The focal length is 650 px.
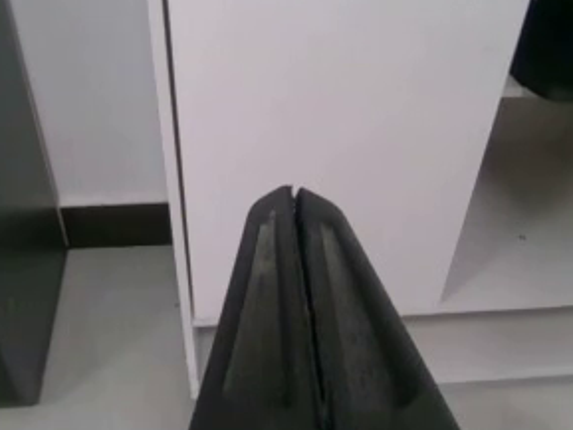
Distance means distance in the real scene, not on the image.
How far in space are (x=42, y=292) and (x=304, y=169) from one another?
0.413m

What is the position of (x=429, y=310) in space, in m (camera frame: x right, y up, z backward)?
(0.142, -0.096, -0.680)

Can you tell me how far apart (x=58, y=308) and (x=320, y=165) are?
1.539ft

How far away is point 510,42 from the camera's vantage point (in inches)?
19.11

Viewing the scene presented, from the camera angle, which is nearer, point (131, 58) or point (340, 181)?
point (340, 181)

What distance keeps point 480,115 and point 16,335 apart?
19.88 inches

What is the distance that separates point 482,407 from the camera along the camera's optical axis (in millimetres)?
772

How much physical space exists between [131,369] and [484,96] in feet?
1.673

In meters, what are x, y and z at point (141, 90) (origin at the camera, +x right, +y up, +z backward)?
(-0.174, 0.148, -0.778)

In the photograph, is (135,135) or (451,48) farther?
(135,135)

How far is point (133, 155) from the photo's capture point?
2.761 feet

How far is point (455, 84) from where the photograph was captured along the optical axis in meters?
0.502

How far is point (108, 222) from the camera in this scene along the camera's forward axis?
0.900 m

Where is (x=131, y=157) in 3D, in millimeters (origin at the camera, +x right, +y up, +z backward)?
(-202, 75, -844)

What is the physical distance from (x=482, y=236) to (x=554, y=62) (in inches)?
9.00

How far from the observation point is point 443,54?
0.485 m

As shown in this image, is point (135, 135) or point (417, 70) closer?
point (417, 70)

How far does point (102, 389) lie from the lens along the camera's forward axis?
2.486 ft

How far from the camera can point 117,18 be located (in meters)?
0.719

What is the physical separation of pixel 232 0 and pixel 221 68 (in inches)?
1.96

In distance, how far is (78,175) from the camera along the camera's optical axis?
85.0cm
